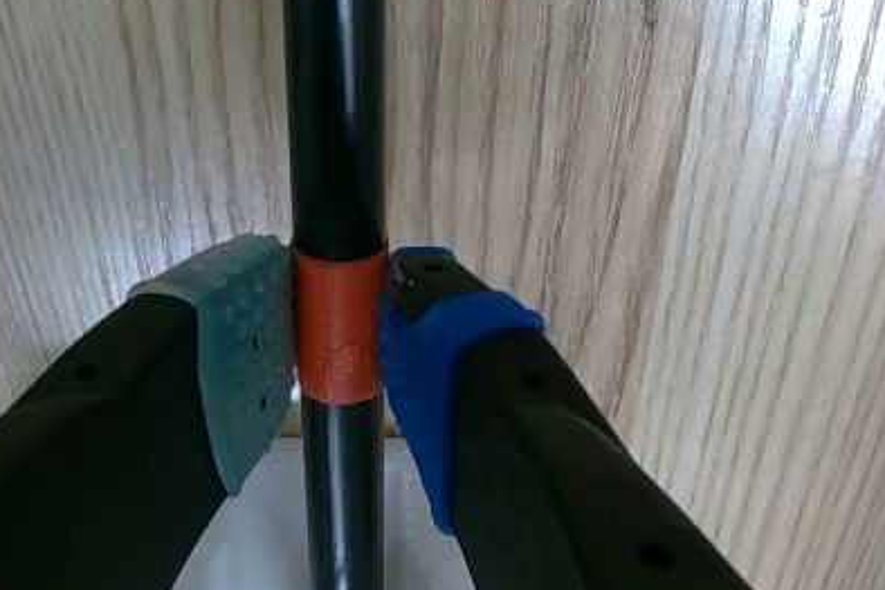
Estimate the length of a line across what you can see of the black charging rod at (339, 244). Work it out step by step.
Real size ~ 1.1 cm
Edge pixels: (290, 244), (385, 244)
Size in the image = 385 - 290 = 95 px
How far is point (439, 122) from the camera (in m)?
0.126
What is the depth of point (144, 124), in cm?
12.5
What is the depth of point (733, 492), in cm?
16.6
